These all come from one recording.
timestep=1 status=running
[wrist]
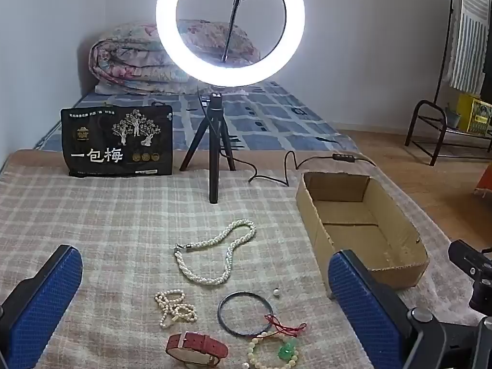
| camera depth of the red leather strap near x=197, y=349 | 24.7 centimeters. |
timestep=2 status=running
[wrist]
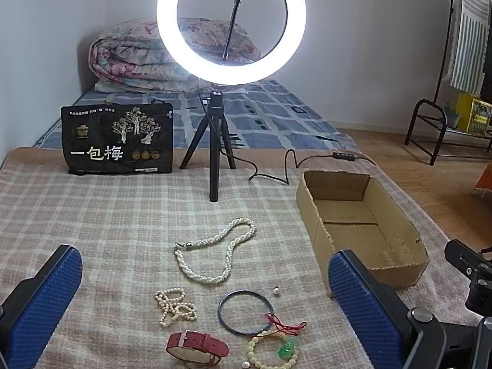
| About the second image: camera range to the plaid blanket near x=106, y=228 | 46.5 centimeters. |
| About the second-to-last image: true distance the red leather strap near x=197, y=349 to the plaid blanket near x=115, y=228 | 27.3 centimeters. |
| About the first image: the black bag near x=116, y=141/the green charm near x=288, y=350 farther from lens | The black bag. |
